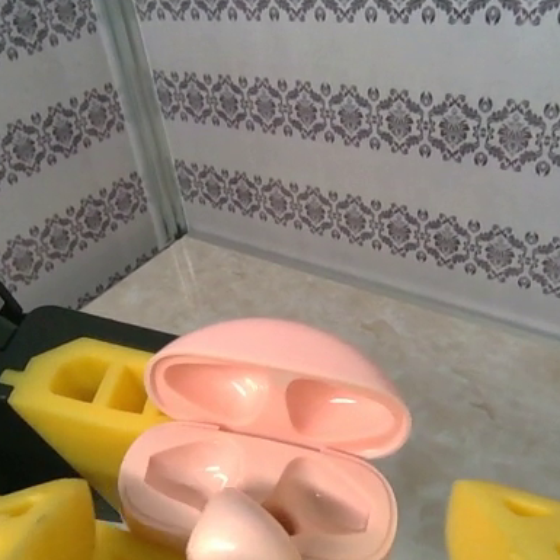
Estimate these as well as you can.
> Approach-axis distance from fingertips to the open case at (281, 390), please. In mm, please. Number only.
14
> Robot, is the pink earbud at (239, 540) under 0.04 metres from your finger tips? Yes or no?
yes
